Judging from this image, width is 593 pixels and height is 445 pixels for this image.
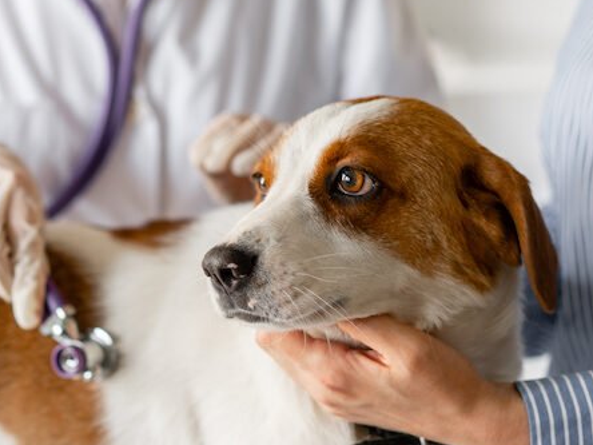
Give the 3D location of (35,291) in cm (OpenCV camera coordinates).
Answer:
(-22, 6, 113)

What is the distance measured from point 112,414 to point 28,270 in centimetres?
15

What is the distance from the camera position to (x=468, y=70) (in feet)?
10.9

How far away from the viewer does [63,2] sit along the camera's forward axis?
149cm

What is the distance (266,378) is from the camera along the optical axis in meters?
1.14

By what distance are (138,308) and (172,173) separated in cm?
35

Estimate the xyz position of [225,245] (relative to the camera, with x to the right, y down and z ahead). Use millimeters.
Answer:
(-50, 16, 958)

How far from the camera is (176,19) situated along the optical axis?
1517mm

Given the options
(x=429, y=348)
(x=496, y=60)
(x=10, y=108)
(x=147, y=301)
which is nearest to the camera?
(x=429, y=348)

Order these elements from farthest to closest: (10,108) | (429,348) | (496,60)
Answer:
(496,60)
(10,108)
(429,348)

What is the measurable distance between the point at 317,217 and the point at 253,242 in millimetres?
63

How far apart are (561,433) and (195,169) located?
554 mm

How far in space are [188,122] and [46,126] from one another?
0.52ft

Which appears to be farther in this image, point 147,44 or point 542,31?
point 542,31

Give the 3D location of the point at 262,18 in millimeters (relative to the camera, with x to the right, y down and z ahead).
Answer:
(-39, -235, 1567)

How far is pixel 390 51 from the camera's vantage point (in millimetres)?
1550

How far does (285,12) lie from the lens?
1.56 m

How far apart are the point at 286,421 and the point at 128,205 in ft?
1.51

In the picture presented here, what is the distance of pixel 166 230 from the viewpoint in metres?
1.24

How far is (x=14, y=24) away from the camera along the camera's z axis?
1.50 metres

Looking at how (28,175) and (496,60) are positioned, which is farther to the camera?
(496,60)

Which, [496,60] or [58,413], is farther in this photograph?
[496,60]

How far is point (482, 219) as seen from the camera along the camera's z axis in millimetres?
1043
